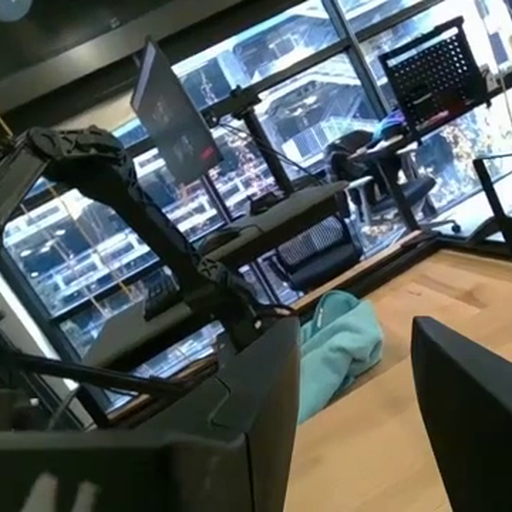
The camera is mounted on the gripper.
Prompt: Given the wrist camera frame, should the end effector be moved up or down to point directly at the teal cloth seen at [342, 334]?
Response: Down

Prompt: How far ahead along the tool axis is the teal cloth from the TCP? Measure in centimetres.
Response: 36.6 centimeters

